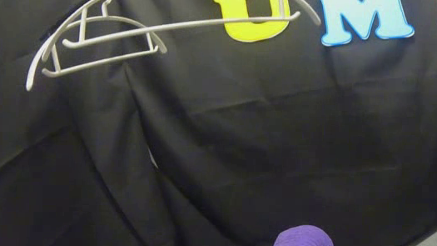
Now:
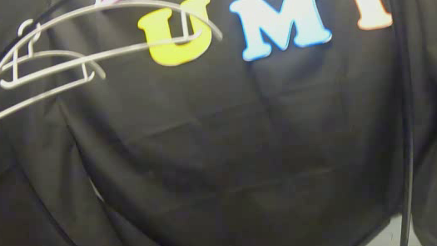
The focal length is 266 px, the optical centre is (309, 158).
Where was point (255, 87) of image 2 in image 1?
[331, 73]
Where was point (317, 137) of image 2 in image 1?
[388, 132]
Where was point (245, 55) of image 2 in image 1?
[325, 40]
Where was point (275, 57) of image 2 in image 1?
[355, 46]
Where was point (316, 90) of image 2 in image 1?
[394, 85]
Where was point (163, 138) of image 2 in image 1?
[230, 114]
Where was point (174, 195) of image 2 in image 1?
[232, 172]
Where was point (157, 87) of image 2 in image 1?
[230, 63]
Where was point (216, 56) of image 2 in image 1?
[294, 37]
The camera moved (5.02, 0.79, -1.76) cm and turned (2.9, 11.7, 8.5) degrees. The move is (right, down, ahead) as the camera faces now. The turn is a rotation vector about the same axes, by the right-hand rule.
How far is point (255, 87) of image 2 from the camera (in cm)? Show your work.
Match in image 1: (331, 73)
Lens distortion: too large to triangulate
Estimated depth ≈ 99.6 cm
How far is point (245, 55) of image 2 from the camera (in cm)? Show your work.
Match in image 1: (325, 40)
Lens distortion: too large to triangulate
Estimated depth ≈ 95.5 cm
